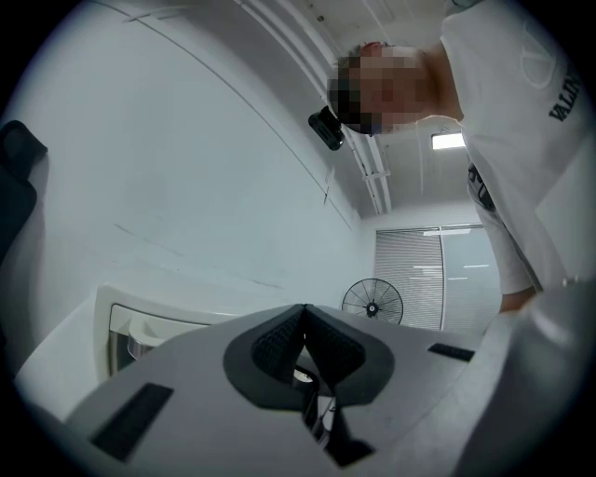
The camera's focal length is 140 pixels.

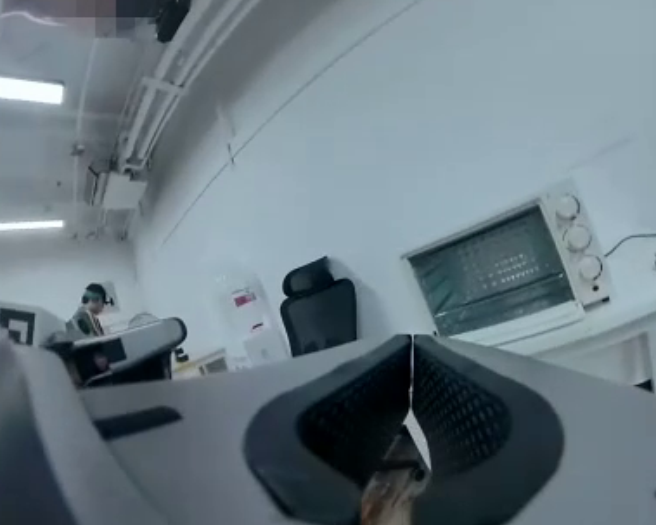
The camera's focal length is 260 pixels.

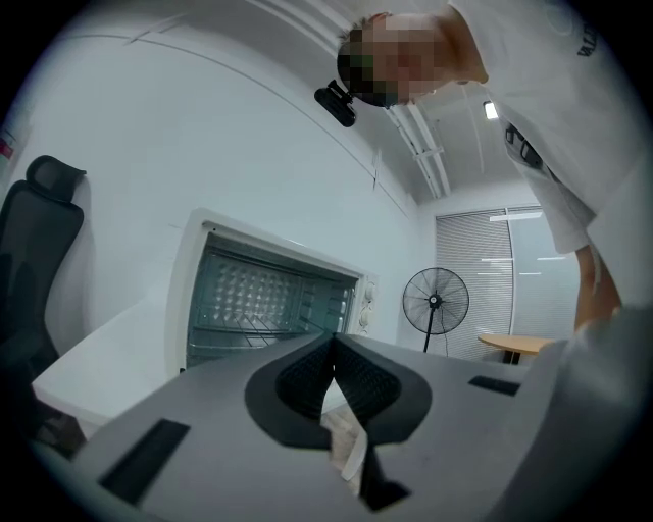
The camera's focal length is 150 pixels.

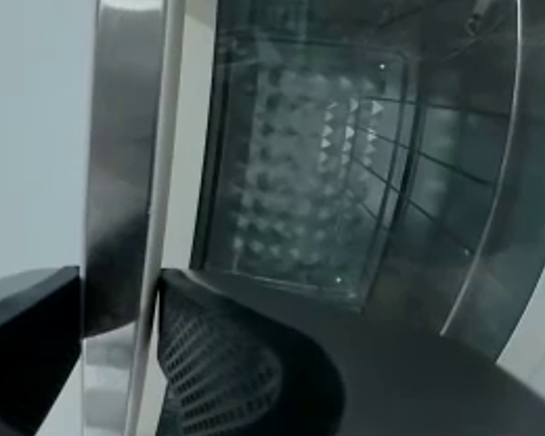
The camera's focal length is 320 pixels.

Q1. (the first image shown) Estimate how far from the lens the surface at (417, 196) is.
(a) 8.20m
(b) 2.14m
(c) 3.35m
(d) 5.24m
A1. b

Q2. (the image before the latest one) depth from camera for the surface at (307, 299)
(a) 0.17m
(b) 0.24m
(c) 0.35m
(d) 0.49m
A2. d

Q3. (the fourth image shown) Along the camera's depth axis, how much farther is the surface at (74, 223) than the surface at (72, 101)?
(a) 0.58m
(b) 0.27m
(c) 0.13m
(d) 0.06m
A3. c

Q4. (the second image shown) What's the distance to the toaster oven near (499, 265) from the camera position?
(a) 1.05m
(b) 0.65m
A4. b

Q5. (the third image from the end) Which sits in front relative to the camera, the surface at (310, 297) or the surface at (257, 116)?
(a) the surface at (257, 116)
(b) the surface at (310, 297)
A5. b

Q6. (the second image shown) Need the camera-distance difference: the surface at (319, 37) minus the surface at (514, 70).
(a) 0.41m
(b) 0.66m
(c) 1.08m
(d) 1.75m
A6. b

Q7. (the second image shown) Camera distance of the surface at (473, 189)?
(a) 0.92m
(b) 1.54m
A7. a

